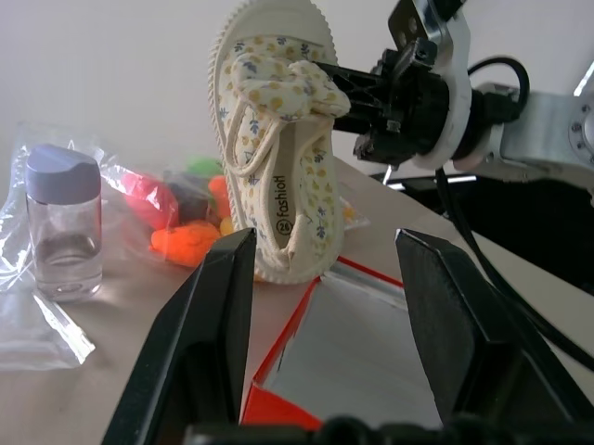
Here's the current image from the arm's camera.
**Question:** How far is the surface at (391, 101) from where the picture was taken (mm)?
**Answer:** It's 226 mm away.

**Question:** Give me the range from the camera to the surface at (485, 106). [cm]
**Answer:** The camera is 22.6 cm from the surface at (485, 106).

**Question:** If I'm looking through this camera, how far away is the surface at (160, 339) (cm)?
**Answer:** Estimated at 6.2 cm.

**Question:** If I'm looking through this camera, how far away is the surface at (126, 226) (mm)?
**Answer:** Looks like 368 mm.

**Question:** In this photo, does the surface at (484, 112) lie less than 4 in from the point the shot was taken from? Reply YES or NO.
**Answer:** NO

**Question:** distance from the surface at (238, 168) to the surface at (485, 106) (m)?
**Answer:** Roughly 0.160 m in a straight line.

